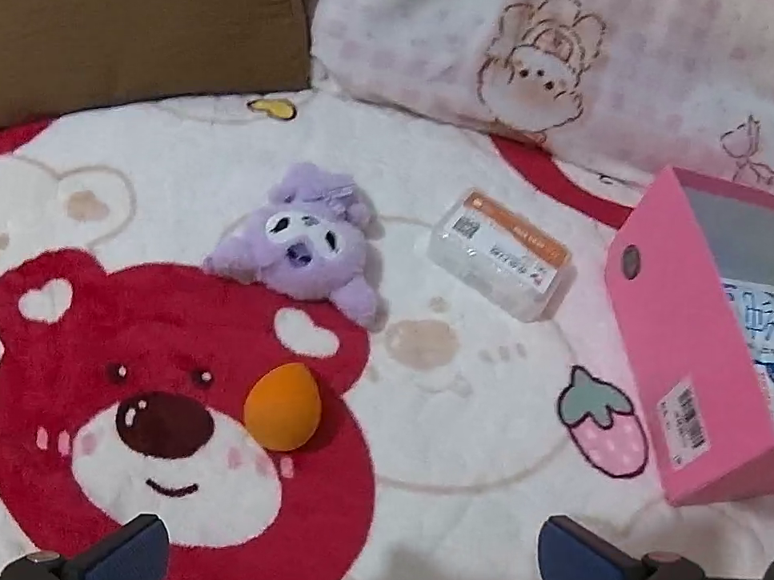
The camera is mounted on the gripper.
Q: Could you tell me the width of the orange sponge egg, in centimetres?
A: About 4.4 cm.
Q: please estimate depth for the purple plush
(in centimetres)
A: About 35.3 cm.
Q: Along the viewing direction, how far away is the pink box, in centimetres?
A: About 31.5 cm.
